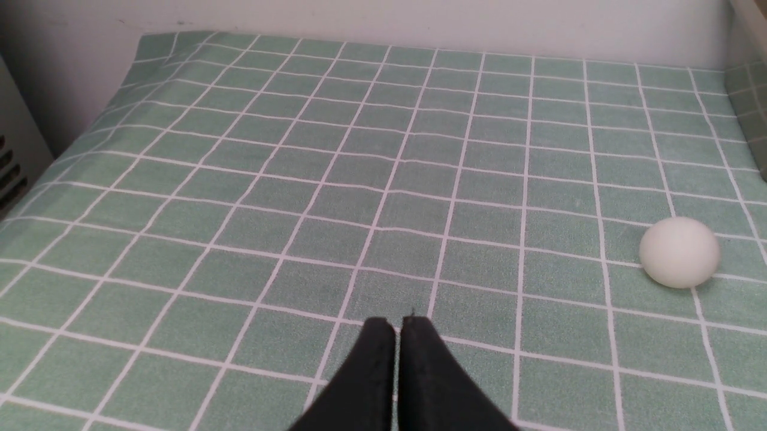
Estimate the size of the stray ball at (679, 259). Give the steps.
Real span ≈ 3.8 cm
Edges: (679, 216), (679, 288)
Span in the image = 288 − 216 = 72 px
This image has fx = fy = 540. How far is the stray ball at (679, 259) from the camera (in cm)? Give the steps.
Distance = focal length × real span / span in the image = 540 × 3.8 / 72 = 28.5 cm
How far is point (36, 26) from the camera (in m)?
0.587
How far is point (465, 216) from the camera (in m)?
0.339
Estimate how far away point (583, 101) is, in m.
0.441
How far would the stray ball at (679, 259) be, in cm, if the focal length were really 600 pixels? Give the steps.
Distance = focal length × real span / span in the image = 600 × 3.8 / 72 = 31.7 cm
